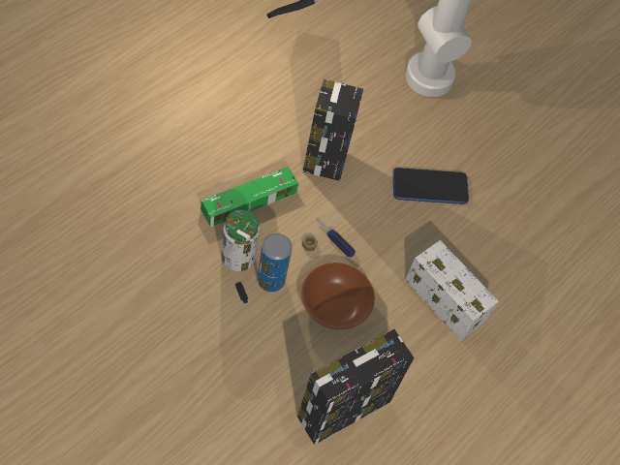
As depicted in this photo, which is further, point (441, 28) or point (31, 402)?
point (441, 28)

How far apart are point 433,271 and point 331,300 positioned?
0.643 ft

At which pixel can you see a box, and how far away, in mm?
(331, 129), 1822 mm

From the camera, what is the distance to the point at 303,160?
1976 mm

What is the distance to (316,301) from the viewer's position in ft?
5.963

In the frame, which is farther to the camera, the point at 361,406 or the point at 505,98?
the point at 505,98

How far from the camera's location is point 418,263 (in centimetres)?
179.0

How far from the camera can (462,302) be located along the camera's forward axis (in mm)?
1753

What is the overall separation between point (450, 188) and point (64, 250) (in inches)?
29.99

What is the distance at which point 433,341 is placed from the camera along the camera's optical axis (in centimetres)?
181.0

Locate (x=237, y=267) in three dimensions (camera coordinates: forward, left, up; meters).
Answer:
(1.816, 0.133, -0.065)

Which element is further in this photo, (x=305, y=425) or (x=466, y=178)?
(x=466, y=178)

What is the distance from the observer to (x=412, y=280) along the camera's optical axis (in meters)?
1.843

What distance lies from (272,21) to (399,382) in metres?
0.897

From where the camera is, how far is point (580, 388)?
70.74 inches

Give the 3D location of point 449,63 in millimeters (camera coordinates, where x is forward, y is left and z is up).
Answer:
(2101, -299, 361)

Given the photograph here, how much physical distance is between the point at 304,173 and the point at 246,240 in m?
0.279

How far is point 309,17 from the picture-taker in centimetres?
216.5
